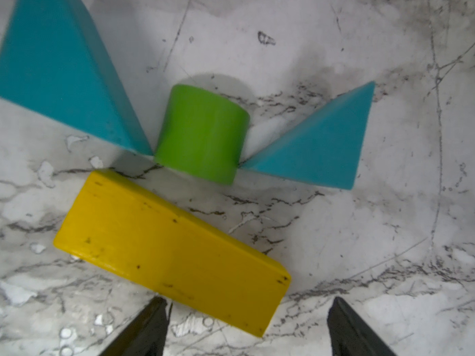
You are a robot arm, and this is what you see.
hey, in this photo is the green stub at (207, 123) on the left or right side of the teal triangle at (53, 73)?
right
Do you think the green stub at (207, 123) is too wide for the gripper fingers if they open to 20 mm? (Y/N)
Y
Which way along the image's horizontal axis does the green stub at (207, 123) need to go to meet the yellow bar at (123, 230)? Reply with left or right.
left
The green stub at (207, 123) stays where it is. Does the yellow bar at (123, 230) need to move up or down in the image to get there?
up
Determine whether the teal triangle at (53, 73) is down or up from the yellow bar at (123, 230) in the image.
up
